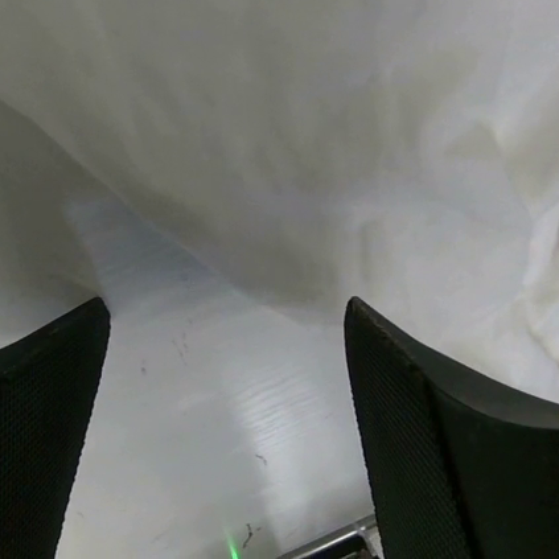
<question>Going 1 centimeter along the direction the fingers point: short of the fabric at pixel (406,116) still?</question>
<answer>Yes</answer>
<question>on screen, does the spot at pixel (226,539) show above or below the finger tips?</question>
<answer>Below</answer>
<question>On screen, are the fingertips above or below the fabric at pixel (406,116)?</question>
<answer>Below</answer>
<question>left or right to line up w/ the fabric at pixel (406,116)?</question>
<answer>Right</answer>
